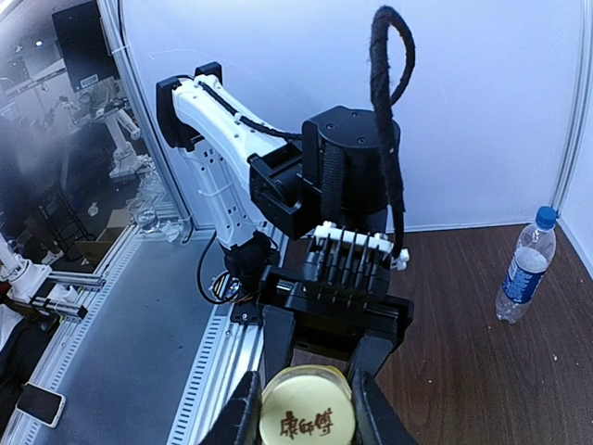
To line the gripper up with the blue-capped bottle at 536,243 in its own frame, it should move 33.0 cm right and 8.6 cm down.
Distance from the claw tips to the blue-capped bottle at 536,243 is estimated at 42.6 cm.
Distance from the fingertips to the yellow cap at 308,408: 1.2 cm.
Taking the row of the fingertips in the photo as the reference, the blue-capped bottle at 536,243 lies above it.
